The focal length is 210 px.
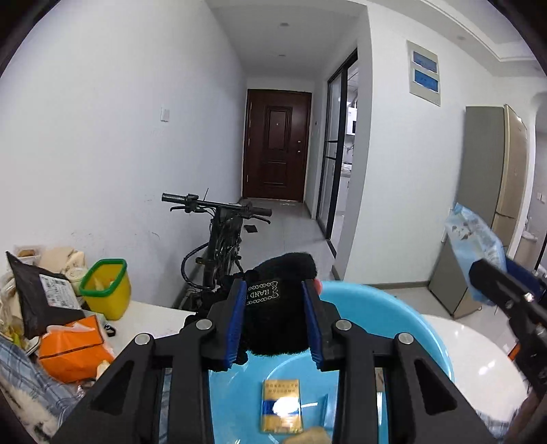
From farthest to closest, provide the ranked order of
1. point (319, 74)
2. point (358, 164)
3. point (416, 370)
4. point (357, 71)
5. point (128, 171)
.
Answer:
point (319, 74) > point (357, 71) > point (358, 164) > point (128, 171) > point (416, 370)

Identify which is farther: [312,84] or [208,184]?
[312,84]

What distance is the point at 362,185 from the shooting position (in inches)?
53.33

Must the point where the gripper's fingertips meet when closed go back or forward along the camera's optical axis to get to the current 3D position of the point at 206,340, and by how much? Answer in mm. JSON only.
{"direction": "back", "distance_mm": 59}

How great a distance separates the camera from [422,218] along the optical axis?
1.395 meters

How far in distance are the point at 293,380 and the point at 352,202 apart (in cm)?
148.4

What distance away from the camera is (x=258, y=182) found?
13.300ft

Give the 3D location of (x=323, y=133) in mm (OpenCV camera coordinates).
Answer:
(748, -1450, 2845)

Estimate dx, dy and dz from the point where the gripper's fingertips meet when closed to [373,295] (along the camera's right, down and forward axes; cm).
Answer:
(14.5, 6.0, 13.8)

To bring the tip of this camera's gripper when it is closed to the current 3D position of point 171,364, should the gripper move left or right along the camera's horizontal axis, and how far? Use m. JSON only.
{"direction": "left", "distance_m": 0.039}

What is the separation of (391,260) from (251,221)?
200.5 cm

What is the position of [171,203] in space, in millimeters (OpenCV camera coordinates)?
(-651, -173, 1232)

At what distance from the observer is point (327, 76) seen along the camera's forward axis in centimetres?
235.3

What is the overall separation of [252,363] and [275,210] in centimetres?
342.2

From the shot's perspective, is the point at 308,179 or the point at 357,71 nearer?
the point at 357,71

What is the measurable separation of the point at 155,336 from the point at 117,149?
745mm

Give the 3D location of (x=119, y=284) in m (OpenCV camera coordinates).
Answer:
(-0.329, 0.115, 0.351)

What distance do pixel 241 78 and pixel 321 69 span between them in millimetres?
1288

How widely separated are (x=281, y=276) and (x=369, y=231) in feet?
4.990

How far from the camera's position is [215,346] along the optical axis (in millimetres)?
69

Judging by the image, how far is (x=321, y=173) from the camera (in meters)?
3.036

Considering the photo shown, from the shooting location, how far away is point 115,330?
308 millimetres

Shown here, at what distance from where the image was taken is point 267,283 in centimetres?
12.1

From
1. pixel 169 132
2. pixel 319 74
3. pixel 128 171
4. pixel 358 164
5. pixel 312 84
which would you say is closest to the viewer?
pixel 128 171

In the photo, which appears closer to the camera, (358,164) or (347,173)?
(358,164)

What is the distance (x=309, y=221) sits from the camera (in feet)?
10.613

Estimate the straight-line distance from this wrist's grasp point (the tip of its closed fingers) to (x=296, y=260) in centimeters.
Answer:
2.2
